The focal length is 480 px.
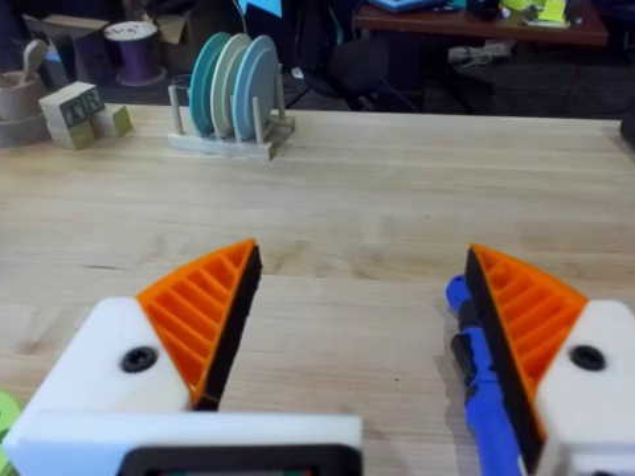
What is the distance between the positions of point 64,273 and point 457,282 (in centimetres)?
31.4

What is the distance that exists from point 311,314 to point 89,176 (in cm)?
29.9

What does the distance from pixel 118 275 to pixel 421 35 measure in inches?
50.03

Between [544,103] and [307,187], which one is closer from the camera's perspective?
[307,187]

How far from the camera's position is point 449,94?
2.365 metres

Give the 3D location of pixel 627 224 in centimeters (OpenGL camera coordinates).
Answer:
(28.2, 1.3, -42.0)

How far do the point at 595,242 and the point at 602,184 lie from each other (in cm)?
9.5

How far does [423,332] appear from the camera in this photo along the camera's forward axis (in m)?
0.346

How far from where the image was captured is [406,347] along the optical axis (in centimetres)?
33.7

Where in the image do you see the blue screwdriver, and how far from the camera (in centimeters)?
(480, 384), 27.8 centimeters

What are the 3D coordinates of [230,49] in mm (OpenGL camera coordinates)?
(-89, 195, -506)

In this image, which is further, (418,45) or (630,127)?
(418,45)

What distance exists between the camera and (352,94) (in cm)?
180.4

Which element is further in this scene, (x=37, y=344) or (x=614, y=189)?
(x=614, y=189)

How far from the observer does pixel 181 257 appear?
16.45 inches

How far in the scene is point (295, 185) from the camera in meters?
0.487

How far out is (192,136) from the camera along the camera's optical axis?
54.9cm

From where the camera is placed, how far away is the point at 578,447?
9.8 centimetres
